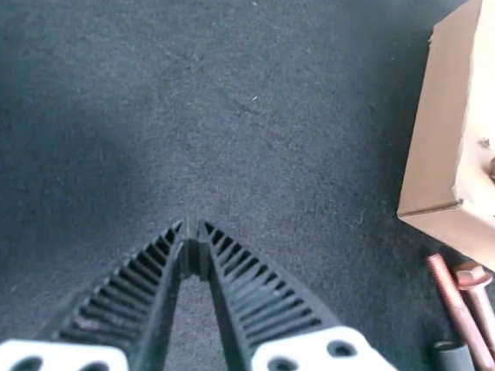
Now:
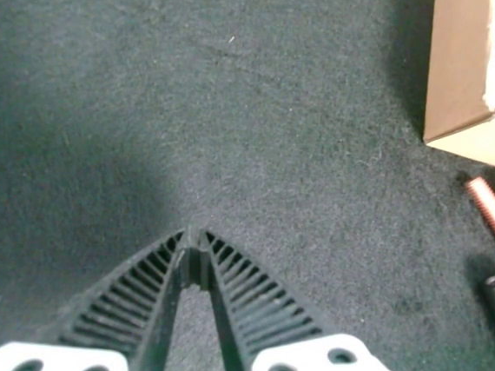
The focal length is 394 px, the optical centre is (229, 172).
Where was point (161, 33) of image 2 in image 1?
[198, 81]
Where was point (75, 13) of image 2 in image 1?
[128, 49]
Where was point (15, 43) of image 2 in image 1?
[72, 64]
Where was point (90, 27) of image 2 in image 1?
[139, 64]
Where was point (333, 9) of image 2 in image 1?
[339, 90]
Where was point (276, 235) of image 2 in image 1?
hidden
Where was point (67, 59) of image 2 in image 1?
[115, 86]
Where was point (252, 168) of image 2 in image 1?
[255, 211]
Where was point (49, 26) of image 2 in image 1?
[105, 55]
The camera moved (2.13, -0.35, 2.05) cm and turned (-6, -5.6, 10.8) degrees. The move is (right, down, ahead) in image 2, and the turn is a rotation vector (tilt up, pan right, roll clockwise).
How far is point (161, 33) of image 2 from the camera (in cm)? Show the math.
Same point in image 1: (198, 81)
Lens distortion: small
Corrected for the turn = (198, 81) rotated by (6, 5.6, -10.8) degrees = (215, 41)
Shift in x = 215 - 161 = 54 px
Pixels from centre = 215 - 229 = -14 px
Depth = (focal length * move right - pixels from centre * move ahead) / shift = (394 * 2.13 - (-14) * 2.05) / 54 = (839.22 - (-28.7)) / 54 = 867.92 / 54 = 16.1 cm
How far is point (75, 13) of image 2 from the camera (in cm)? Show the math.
Same point in image 1: (128, 49)
Lens distortion: small
Corrected for the turn = (128, 49) rotated by (6, 5.6, -10.8) degrees = (140, 24)
Shift in x = 140 - 75 = 65 px
Pixels from centre = 140 - 229 = -89 px
Depth = (focal length * move right - pixels from centre * move ahead) / shift = (394 * 2.13 - (-89) * 2.05) / 65 = (839.22 - (-182.45)) / 65 = 1021.67 / 65 = 15.7 cm
